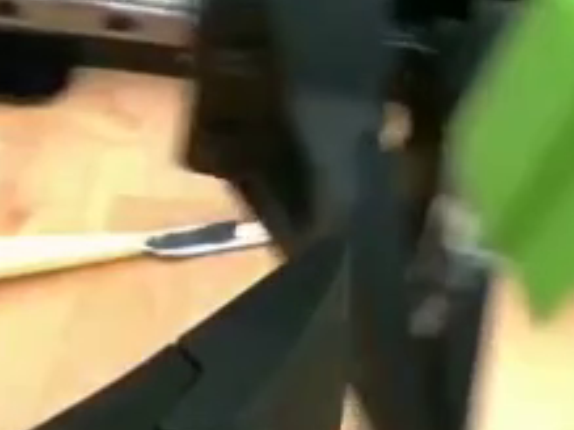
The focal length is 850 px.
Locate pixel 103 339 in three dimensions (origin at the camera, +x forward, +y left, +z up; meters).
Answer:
(0.370, 0.073, -0.050)

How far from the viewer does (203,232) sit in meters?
0.426

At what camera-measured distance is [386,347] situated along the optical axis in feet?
0.440

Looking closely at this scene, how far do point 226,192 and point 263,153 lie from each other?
286 millimetres

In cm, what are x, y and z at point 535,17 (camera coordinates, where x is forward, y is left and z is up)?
(10.0, -3.1, 2.4)

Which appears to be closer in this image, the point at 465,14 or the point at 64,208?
the point at 465,14

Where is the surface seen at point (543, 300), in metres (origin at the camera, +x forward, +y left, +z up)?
(0.102, -0.032, -0.010)

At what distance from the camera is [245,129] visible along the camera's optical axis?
16.7 centimetres

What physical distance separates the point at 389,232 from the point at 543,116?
0.152ft

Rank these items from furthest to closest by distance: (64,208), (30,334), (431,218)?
(64,208) > (30,334) > (431,218)

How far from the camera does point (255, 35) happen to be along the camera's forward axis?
14.8 cm

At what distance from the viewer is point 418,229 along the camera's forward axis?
0.506 feet

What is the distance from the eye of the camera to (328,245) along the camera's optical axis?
0.104m

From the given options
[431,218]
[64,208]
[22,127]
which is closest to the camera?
[431,218]

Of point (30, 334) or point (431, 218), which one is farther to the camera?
point (30, 334)

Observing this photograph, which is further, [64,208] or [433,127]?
[64,208]

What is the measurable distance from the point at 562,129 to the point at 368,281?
0.051 m

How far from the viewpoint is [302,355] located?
0.080 m

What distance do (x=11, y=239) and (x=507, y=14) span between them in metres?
0.297

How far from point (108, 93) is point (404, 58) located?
15.02 inches

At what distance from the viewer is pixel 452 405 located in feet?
0.438

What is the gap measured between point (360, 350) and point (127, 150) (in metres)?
0.361

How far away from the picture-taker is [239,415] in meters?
0.065
